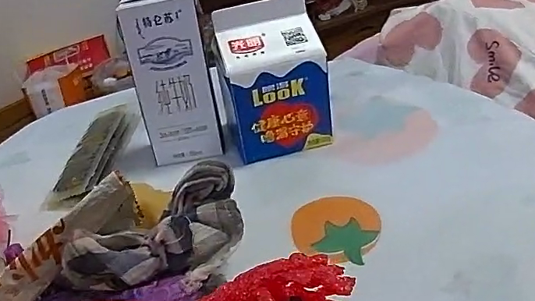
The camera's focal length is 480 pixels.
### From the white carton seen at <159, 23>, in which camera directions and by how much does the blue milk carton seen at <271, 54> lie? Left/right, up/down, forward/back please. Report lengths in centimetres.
right: 7.6, down: 2.0 and forward: 1.3

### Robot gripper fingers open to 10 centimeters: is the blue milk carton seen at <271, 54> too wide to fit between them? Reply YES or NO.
NO

